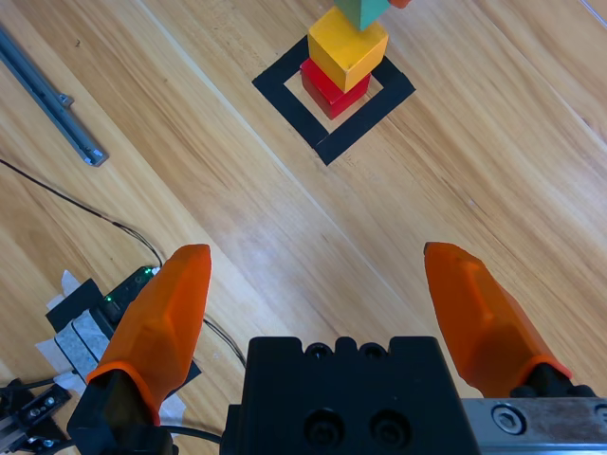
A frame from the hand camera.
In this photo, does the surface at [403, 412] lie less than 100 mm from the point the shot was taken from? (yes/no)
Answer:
Yes
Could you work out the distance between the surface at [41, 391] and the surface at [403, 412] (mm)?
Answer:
393 mm
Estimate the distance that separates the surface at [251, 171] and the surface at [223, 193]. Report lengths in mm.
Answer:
32 mm
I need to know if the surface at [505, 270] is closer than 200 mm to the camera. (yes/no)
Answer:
No
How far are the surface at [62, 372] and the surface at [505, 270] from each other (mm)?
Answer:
407 mm
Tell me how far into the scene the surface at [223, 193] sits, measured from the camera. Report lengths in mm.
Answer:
331 mm
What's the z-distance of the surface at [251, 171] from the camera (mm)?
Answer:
330 mm
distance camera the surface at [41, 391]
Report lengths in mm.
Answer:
338 mm
